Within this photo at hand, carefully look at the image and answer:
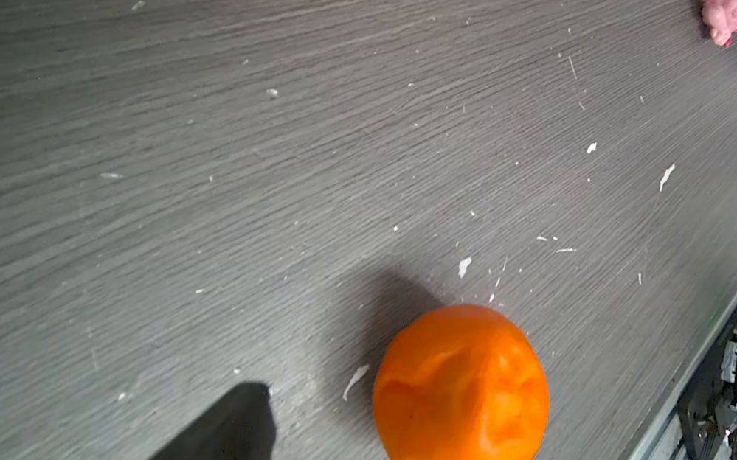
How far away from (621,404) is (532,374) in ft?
0.64

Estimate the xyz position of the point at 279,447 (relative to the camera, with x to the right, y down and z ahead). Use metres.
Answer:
(-0.032, 0.080, 0.236)

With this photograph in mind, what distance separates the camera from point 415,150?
0.26m

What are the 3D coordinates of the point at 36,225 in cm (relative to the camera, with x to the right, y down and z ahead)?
(-10.0, -0.4, 18.9)

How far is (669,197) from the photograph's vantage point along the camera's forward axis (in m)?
0.39

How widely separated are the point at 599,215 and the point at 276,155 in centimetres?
23.6

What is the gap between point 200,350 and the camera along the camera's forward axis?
217mm

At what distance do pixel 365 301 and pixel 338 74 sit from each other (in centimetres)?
10.0

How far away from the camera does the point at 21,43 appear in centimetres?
18.1

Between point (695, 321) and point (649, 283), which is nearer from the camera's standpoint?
point (649, 283)

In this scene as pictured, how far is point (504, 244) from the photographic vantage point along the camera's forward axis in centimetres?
29.2

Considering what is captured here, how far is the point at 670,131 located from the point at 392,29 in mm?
294

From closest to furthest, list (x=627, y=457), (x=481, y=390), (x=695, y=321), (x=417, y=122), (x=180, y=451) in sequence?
(x=180, y=451), (x=481, y=390), (x=417, y=122), (x=627, y=457), (x=695, y=321)

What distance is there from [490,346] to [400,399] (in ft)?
0.14

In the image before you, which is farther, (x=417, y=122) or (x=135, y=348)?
(x=417, y=122)

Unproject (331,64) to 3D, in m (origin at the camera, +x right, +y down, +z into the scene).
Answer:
(-0.016, -0.071, 0.230)

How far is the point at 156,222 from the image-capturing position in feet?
0.67

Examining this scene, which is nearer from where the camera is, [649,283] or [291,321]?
[291,321]

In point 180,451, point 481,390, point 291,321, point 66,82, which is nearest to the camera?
point 180,451

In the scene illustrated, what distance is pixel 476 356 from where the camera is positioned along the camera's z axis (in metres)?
0.21

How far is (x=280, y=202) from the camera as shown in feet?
0.74

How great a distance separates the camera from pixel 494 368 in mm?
212

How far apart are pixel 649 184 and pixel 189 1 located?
348mm
